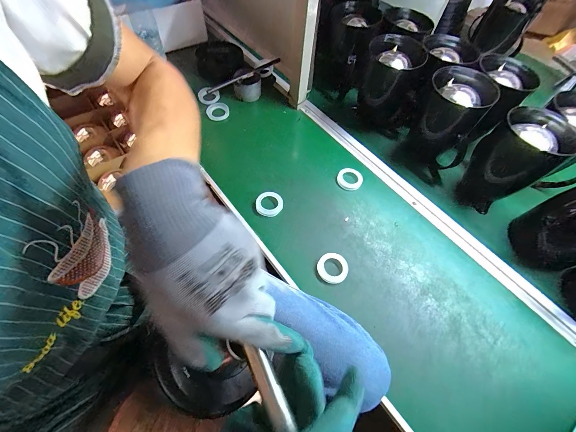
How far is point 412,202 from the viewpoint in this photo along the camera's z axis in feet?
1.976

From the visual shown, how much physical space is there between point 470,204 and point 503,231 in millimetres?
86

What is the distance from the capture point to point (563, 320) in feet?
1.617

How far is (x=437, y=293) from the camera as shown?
1.637ft

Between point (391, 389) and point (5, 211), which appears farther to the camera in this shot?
point (391, 389)

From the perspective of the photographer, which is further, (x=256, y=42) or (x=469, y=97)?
(x=256, y=42)

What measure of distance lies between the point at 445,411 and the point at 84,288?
533 mm

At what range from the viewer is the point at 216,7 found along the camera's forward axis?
86.9 cm

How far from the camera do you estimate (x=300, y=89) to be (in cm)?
69.5

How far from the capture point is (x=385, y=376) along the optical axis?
0.330 metres

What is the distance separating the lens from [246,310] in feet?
0.621

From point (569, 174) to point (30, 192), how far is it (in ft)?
2.990

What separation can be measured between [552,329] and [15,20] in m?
0.814

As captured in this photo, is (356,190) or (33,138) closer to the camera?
(33,138)

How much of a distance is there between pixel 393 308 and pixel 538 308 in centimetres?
28.7

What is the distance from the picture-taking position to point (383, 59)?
0.587m

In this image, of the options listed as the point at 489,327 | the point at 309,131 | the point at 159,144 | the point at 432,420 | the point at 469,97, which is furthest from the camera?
the point at 309,131

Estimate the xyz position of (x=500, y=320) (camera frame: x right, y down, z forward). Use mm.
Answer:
(389, 191, 479)

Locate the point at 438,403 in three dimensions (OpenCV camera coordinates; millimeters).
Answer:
(242, 301, 420)

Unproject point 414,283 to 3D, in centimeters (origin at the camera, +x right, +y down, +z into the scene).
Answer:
(24.5, 13.1, 50.7)

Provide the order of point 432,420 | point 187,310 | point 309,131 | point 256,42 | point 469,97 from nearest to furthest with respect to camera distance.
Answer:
point 187,310 < point 432,420 < point 469,97 < point 309,131 < point 256,42

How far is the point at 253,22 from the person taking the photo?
29.45 inches

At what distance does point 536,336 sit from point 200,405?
58.6cm
